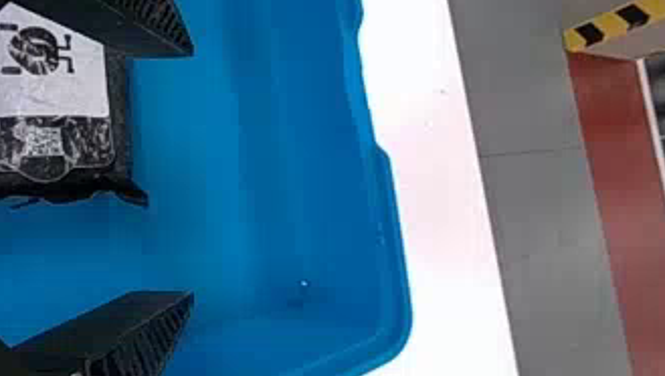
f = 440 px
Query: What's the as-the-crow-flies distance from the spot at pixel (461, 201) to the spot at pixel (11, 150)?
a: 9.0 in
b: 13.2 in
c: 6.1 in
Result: b
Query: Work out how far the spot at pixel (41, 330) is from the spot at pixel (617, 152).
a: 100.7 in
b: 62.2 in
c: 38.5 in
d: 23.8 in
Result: a
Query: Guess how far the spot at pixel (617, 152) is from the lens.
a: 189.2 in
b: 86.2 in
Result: b
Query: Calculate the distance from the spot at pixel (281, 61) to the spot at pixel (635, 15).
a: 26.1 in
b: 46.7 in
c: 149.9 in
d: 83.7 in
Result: d
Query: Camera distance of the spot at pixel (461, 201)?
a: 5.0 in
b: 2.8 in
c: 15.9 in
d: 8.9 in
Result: c
